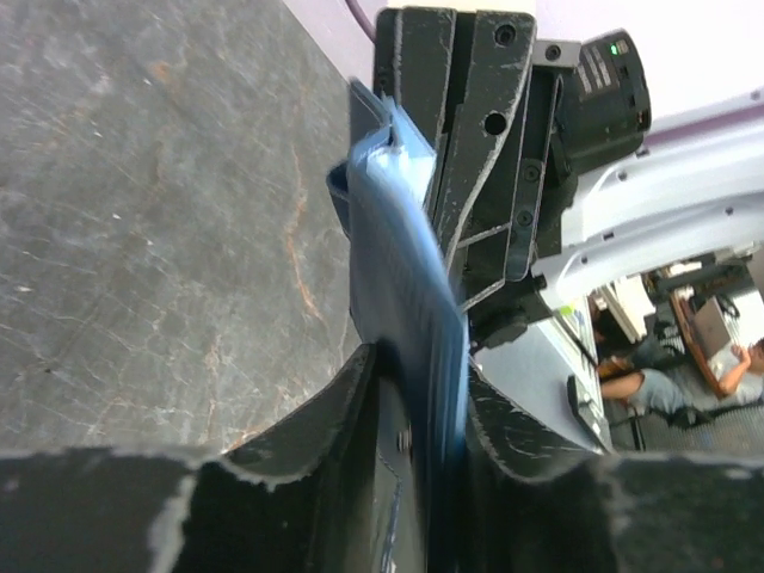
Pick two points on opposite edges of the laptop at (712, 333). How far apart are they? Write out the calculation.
Real span ≈ 26.4 cm
Edges: (701, 309), (720, 348)
Span in the image = √((720 − 701)² + (348 − 309)²) = 43 px
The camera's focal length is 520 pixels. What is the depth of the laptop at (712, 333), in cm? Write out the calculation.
Depth = focal length × real span / span in the image = 520 × 26.4 / 43 = 319.3 cm
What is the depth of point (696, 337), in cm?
320.3
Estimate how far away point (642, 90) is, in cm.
25.7
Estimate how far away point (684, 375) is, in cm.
328.1
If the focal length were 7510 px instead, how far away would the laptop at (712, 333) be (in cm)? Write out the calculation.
Depth = focal length × real span / span in the image = 7510 × 26.4 / 43 = 4610.8 cm
